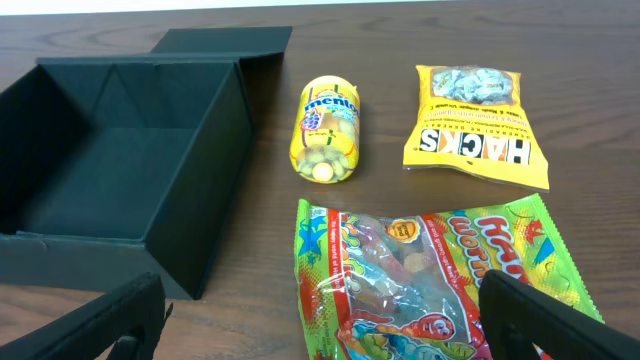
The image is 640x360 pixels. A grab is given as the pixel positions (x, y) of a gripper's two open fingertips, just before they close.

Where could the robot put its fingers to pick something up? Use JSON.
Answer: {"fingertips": [[288, 130], [370, 133]]}

